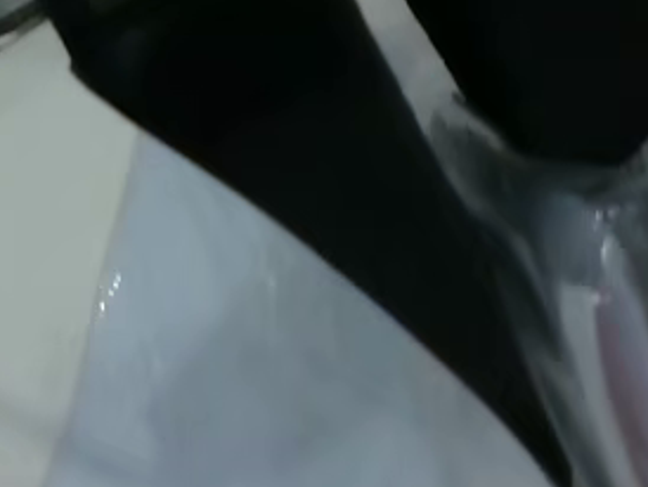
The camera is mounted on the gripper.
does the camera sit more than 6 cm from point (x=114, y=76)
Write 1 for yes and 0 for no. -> 1
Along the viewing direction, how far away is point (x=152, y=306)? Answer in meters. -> 0.305 m.
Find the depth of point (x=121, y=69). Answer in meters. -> 0.136 m.
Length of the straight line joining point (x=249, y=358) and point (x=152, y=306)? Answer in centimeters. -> 2.5 cm.
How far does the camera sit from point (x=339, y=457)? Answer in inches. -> 11.2 in.
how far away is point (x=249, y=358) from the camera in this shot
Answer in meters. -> 0.296 m.
